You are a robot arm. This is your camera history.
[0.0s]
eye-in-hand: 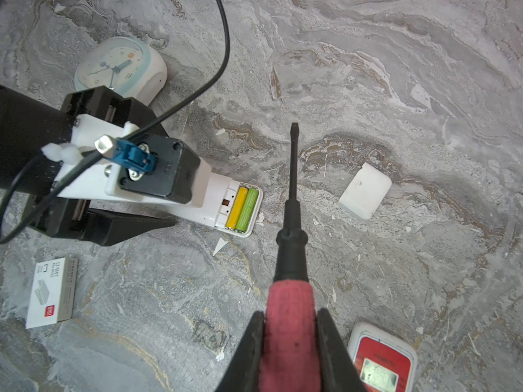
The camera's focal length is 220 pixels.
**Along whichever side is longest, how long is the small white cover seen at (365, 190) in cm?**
5.4cm.

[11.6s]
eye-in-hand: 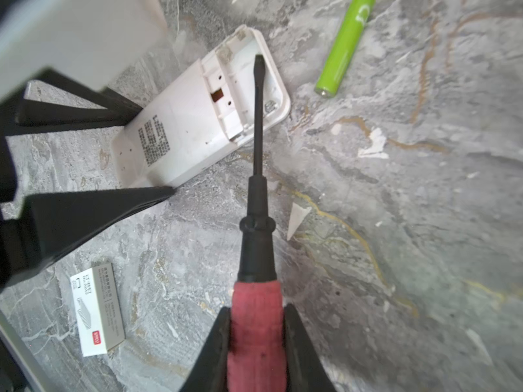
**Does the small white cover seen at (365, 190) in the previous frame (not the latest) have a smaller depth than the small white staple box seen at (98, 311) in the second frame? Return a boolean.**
False

